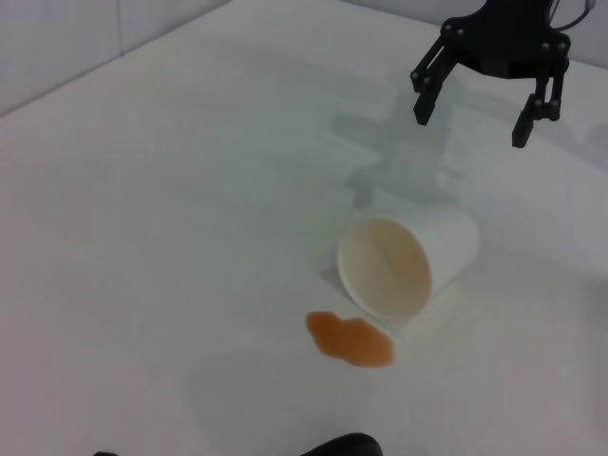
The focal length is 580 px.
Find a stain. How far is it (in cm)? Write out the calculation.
Pixel: (353, 341)
Edge pixels: (309, 332), (394, 348)
Size in pixels = sqrt((394 - 309)^2 + (348 - 332)^2) = 86 px
Physical size ≈ 5.4 cm
Distance from the camera = focal length * physical size / size in pixels = 580 * 5.4 / 86 = 36.4 cm
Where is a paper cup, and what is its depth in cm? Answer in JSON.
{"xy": [400, 258], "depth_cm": 38.1}
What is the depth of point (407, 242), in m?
0.374
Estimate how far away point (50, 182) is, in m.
0.442
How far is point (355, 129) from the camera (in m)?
0.582
